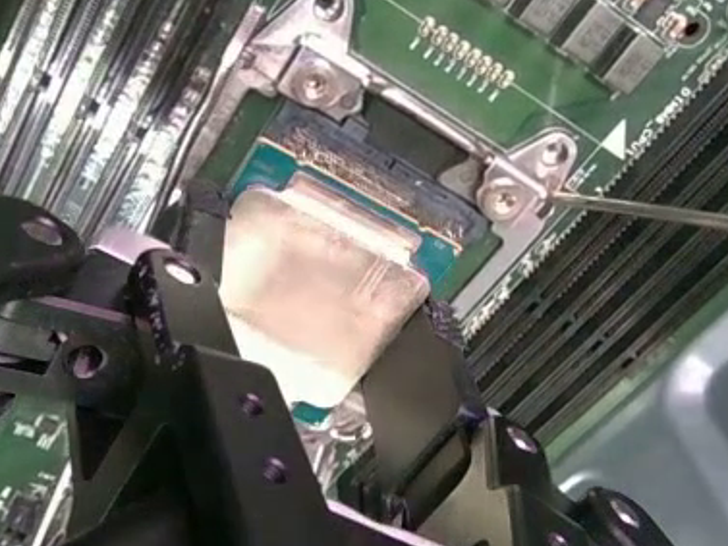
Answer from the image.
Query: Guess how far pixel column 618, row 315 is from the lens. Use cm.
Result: 18.9 cm
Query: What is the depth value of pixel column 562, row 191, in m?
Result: 0.169 m
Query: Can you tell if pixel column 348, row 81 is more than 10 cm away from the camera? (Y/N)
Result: Y
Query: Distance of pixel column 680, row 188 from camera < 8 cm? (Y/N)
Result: N
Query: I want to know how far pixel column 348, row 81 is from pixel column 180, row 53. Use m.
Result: 0.032 m
